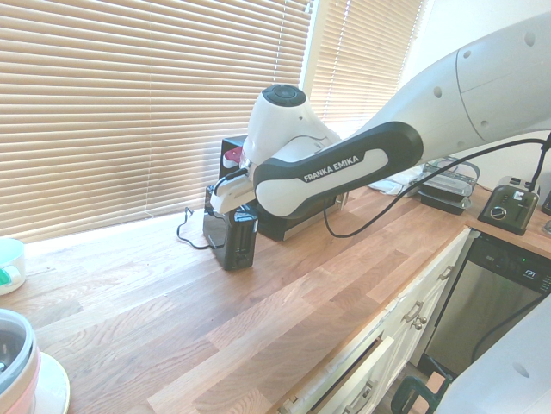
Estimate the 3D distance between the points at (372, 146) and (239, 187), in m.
0.308
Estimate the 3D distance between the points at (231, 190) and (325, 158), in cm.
24.7
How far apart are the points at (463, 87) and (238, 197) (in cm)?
42.3
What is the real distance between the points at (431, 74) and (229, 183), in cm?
37.7
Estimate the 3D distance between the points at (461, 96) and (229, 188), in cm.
39.8
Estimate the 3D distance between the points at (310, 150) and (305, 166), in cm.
7.5
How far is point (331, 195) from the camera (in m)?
0.458
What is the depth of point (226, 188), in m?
0.629
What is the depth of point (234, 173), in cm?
62.8
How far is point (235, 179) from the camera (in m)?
0.640
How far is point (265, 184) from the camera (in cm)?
49.6
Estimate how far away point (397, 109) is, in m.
0.386
